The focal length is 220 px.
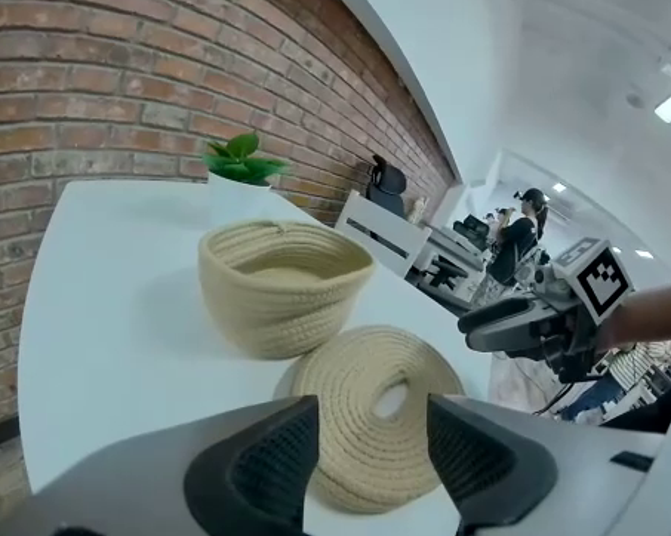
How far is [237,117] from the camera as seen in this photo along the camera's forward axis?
58.0cm

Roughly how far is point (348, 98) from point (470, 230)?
210.5 cm

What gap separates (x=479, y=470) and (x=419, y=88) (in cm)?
129.1

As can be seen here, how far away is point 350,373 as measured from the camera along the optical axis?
0.204 metres

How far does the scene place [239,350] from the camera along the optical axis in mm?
202

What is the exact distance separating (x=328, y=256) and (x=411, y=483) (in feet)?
0.978

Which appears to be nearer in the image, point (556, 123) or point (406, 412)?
point (406, 412)

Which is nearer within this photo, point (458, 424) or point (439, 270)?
point (458, 424)

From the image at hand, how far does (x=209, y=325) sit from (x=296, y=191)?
789 millimetres

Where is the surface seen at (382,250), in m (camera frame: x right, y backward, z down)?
(0.187, -0.878, -0.069)

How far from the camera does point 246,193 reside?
344 millimetres

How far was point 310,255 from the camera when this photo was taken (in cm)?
33.7

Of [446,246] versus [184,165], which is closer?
[184,165]

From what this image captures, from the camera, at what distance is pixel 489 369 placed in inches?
12.18

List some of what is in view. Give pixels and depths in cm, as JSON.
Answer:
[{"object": "lid", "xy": [374, 407], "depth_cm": 18.4}, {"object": "basket", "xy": [282, 286], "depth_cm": 17.0}]

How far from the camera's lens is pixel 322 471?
12.0 centimetres

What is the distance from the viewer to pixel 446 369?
0.826ft

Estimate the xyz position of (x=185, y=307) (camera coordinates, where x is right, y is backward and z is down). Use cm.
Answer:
(-16.1, -22.2, 3.9)
